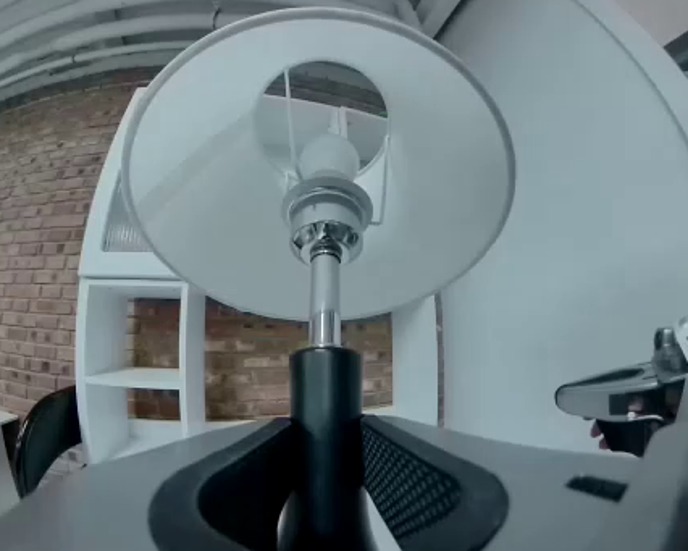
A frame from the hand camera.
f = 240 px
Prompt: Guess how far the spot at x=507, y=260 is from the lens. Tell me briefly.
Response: Depth: 824 millimeters.

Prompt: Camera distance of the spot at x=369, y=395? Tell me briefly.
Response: About 916 millimeters.

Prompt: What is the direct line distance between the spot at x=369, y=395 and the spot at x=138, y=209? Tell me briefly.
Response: approx 985 millimeters

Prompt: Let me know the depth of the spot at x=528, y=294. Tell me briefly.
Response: The camera is 737 millimeters from the spot at x=528, y=294.

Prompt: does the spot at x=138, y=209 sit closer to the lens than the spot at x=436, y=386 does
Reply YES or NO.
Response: YES

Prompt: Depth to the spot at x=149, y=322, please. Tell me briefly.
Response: Around 691 millimeters.

